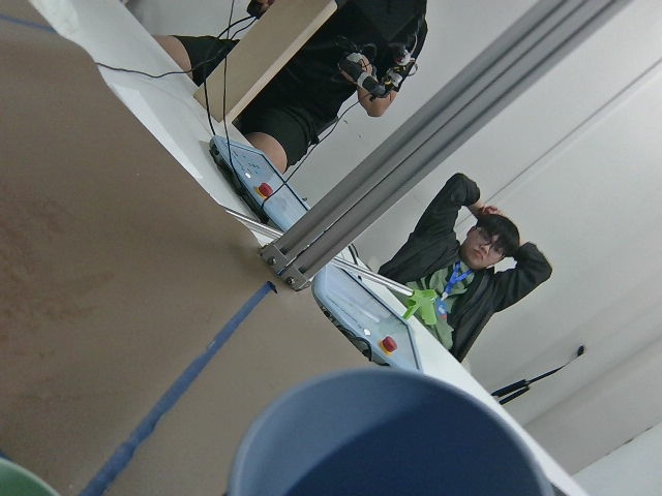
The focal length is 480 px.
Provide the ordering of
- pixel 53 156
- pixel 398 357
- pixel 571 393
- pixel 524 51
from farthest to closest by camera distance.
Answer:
1. pixel 571 393
2. pixel 398 357
3. pixel 524 51
4. pixel 53 156

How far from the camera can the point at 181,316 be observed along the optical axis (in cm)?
39.5

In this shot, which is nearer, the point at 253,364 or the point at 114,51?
the point at 253,364

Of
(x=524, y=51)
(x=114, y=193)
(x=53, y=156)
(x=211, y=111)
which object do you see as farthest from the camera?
(x=211, y=111)

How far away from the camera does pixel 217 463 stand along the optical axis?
31.8 centimetres

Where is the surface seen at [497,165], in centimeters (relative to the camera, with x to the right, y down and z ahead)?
(81.6, -39.9, 236.9)

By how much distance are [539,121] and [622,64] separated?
0.423 meters

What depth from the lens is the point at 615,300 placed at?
2.432 meters

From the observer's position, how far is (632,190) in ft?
7.546

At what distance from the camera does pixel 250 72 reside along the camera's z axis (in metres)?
1.150

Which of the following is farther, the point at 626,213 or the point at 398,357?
the point at 626,213

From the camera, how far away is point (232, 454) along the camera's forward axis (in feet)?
1.093

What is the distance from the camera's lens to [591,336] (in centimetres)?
249.3

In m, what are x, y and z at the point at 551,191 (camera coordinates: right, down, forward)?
(1.082, -0.270, 2.357)

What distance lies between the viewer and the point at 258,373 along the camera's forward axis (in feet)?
1.378

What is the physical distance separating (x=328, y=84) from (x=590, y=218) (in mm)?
1594

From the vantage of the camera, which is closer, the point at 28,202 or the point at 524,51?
the point at 28,202

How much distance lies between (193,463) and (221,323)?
0.145m

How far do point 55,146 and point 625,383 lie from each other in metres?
2.418

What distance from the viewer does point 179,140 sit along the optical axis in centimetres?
91.2

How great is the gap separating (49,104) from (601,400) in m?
2.407

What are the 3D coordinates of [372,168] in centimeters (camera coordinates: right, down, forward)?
(4.5, -8.5, 52.6)

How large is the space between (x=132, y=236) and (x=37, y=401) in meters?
0.191
